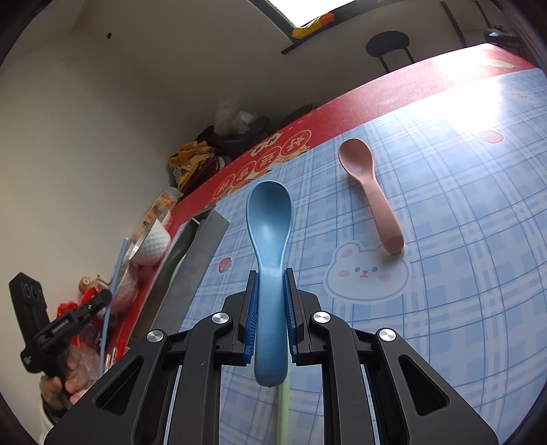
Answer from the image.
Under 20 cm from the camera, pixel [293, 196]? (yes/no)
no
